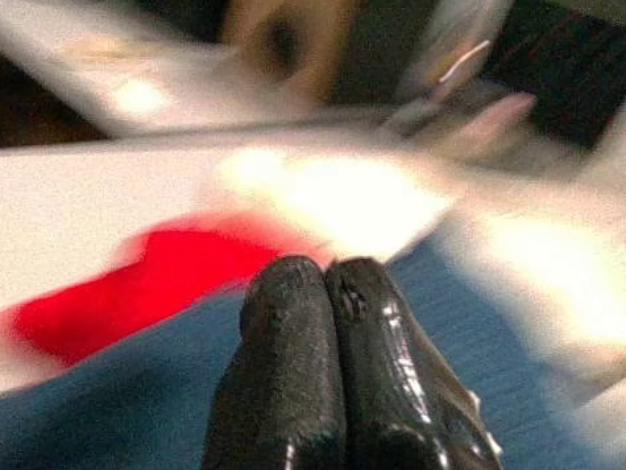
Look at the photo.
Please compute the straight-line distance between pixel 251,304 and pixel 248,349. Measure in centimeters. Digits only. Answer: 1.1
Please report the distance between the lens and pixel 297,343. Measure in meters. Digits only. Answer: 0.066
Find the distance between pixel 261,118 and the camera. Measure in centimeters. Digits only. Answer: 79.8
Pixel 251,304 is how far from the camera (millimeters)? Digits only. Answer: 79
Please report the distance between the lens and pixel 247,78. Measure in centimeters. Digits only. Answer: 87.3
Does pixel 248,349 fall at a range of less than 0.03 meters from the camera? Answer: No.
